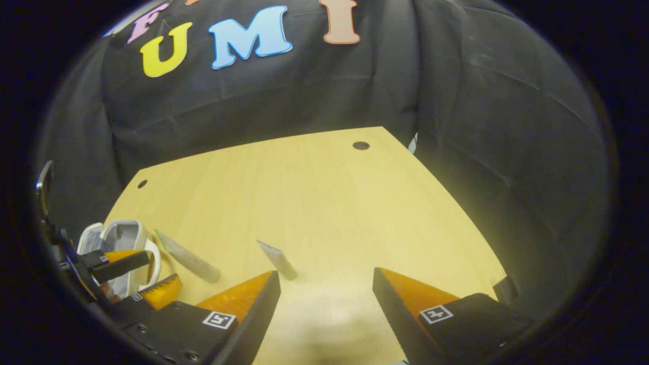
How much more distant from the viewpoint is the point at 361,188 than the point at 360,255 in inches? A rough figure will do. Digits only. 5
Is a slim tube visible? Yes.
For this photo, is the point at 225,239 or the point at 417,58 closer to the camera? point at 225,239
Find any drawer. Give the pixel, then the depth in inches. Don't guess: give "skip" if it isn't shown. skip
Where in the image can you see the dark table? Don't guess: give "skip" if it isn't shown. skip
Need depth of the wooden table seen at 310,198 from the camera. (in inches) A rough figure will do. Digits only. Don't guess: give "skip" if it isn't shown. 16
